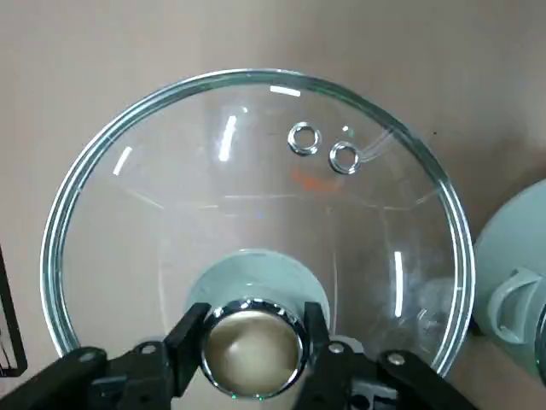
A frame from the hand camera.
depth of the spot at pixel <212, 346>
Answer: 0.122 m
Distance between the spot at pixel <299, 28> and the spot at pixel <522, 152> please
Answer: 0.298 m
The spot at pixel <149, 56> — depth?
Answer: 0.359 m
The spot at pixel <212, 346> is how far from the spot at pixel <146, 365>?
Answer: 0.031 m
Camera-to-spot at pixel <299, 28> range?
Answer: 0.352 m
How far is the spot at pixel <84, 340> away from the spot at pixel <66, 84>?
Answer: 0.300 m
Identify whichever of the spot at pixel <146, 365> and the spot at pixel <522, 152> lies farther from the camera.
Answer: the spot at pixel <522, 152>
